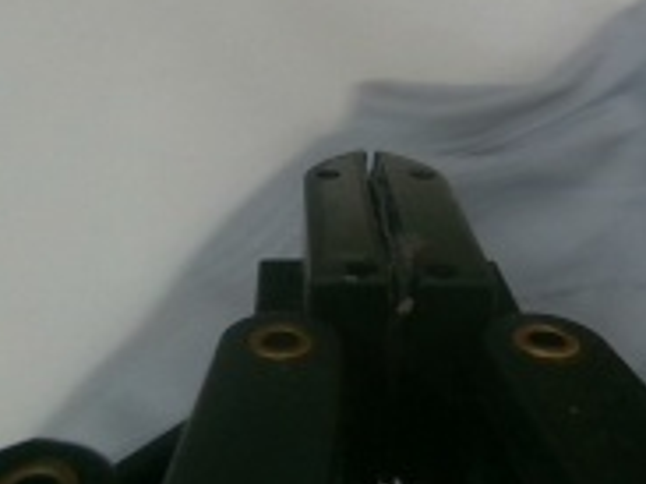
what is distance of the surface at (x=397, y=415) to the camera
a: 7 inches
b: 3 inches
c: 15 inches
b
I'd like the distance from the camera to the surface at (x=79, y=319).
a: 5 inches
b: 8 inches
b
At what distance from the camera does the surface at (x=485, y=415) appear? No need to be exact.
3 inches
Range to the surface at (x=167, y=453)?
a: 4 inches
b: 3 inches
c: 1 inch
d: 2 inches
b
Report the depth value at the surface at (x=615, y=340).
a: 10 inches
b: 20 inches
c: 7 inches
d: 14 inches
c
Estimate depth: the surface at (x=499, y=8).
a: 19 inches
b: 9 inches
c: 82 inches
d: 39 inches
b
